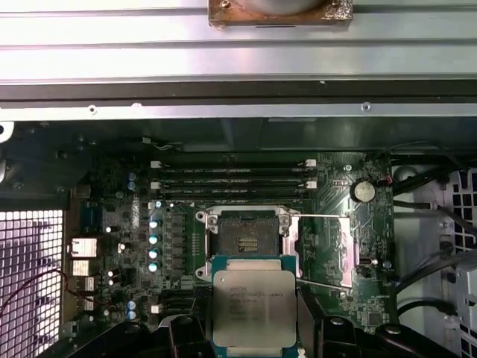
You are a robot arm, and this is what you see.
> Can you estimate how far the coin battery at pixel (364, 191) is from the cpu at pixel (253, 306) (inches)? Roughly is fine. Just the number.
7
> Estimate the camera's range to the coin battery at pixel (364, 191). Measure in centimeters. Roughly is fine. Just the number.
29
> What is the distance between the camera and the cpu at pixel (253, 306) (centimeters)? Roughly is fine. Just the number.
15
